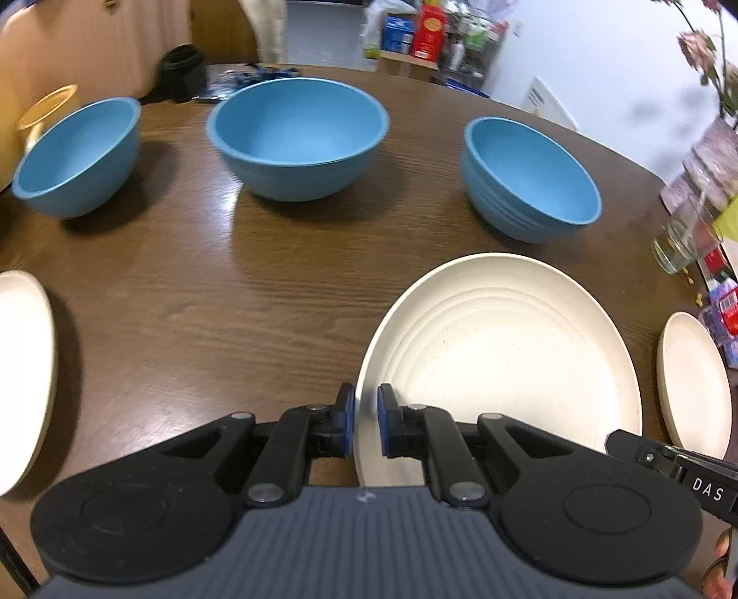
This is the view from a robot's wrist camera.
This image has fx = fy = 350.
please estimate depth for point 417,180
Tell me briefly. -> Point 417,180 appears at a camera distance of 332 millimetres.
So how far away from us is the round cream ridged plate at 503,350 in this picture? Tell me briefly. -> The range from the camera to the round cream ridged plate at 503,350 is 193 millimetres.
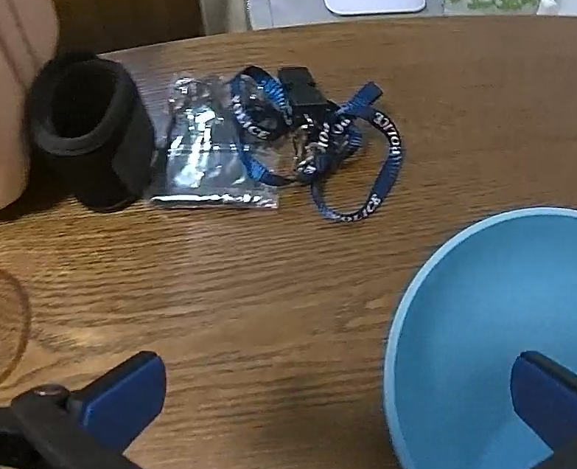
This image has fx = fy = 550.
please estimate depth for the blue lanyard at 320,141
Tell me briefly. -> The blue lanyard at 320,141 appears at a camera distance of 303 millimetres.
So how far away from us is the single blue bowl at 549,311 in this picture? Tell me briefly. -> The range from the camera to the single blue bowl at 549,311 is 235 millimetres.
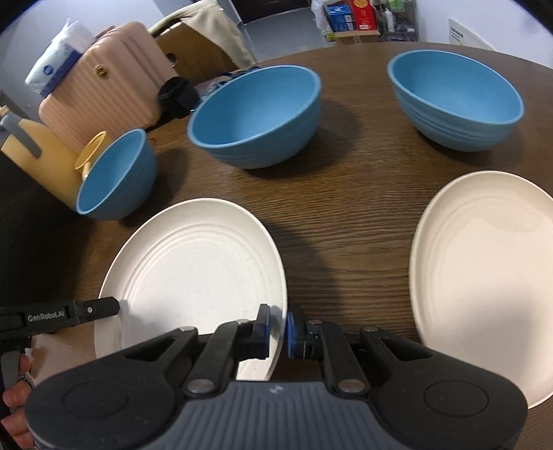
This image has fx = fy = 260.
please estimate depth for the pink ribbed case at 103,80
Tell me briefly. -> The pink ribbed case at 103,80 appears at a camera distance of 310 millimetres.
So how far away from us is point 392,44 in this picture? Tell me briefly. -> The range from the camera to point 392,44 is 337 millimetres.
